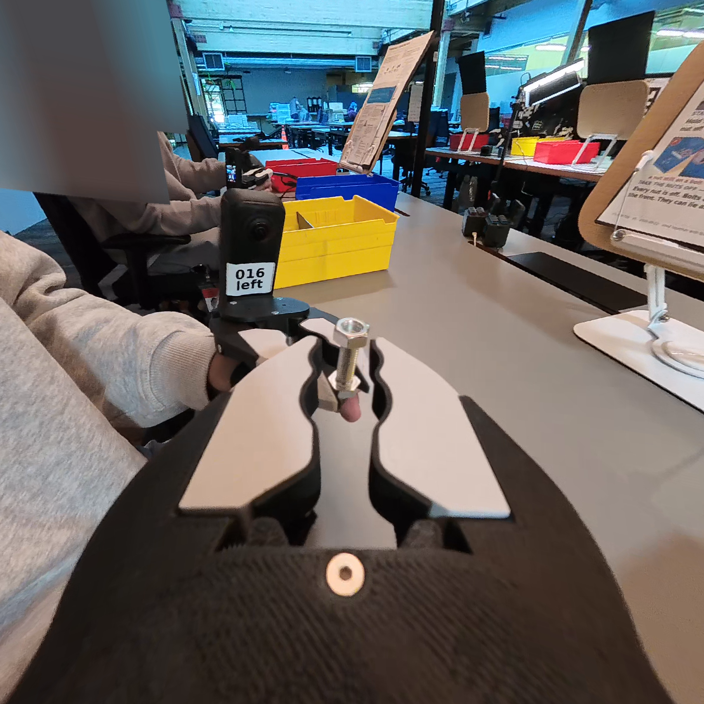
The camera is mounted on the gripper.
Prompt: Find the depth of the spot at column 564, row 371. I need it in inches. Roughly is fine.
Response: 15 in

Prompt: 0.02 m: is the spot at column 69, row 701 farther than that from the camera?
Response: Yes

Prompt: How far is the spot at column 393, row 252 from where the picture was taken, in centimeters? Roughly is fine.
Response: 73 cm

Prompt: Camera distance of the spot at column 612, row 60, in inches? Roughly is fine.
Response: 58 in

